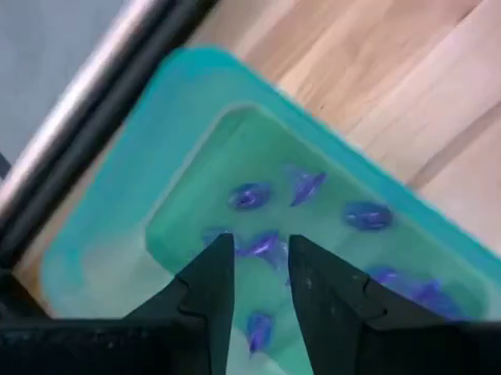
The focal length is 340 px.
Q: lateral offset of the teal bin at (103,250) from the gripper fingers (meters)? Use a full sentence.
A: The lateral offset of the teal bin at (103,250) from the gripper fingertips is 0.091m left.
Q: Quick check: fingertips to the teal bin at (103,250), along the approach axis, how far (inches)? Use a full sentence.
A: The forward offset of the teal bin at (103,250) from the gripper's fingertips along the approach axis is 3.5in.
